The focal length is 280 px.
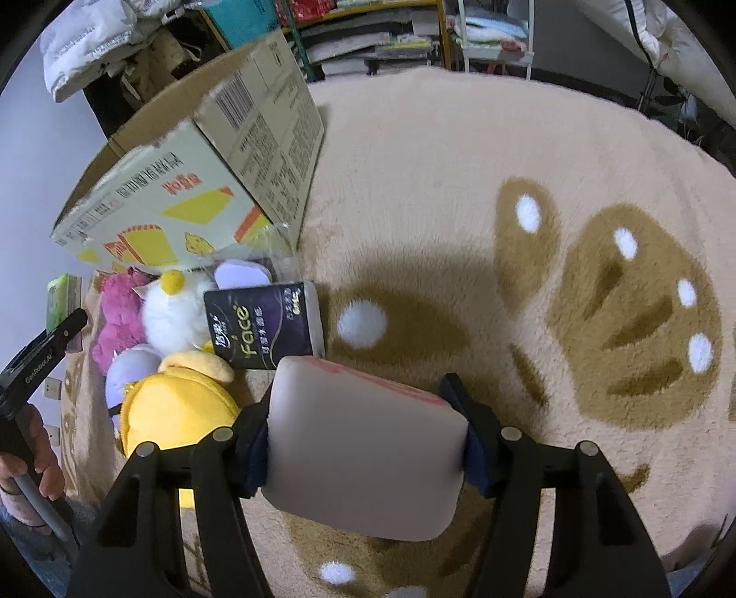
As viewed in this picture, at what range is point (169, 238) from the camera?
0.525 ft

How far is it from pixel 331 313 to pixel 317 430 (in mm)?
97

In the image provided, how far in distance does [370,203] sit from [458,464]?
164 millimetres

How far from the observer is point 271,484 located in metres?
0.069

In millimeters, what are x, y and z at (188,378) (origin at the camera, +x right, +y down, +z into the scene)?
(-99, 41, 132)

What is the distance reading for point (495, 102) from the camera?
0.200 metres

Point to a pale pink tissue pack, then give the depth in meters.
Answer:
(364,451), 0.072 meters

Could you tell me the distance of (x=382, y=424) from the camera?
7.5 cm

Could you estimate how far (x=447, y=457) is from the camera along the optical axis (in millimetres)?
74

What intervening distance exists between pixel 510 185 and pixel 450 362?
127 mm

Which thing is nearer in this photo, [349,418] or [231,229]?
[349,418]

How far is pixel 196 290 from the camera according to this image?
0.155 m

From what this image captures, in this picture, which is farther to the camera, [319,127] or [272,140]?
[319,127]

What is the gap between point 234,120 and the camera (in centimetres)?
11.1

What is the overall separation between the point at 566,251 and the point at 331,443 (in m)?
0.164

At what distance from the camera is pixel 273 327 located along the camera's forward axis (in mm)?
140

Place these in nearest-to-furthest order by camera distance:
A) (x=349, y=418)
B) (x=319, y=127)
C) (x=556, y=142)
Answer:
(x=349, y=418), (x=556, y=142), (x=319, y=127)

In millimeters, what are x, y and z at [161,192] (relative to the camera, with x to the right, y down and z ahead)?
(-114, -62, 118)
